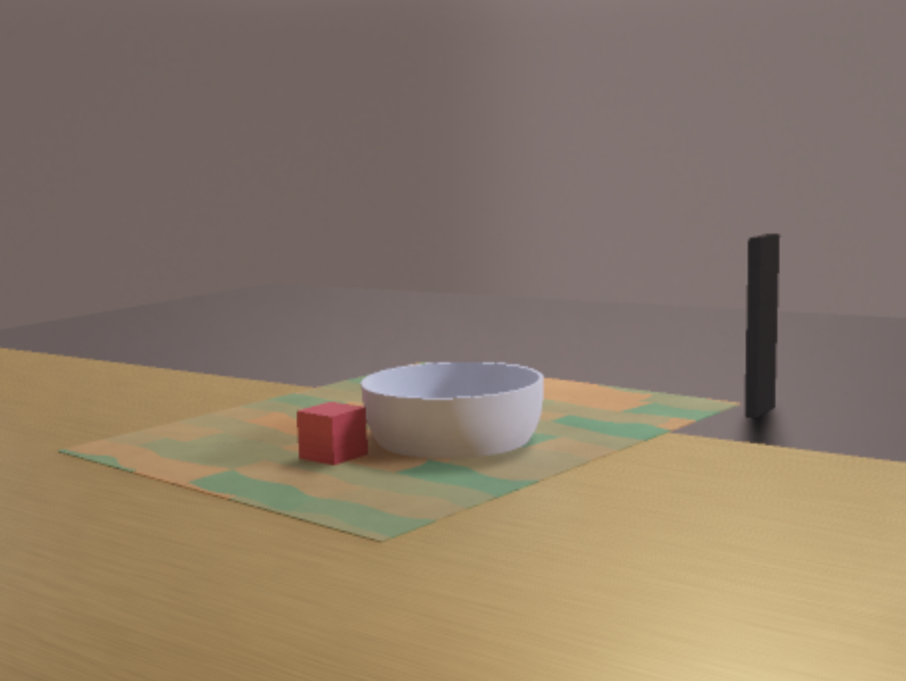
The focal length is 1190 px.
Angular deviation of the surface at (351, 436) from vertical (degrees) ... 0°
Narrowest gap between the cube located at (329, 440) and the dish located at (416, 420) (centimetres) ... 0.5 centimetres
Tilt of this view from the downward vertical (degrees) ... 80°
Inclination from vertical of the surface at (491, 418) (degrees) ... 6°
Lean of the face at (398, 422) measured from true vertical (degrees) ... 8°
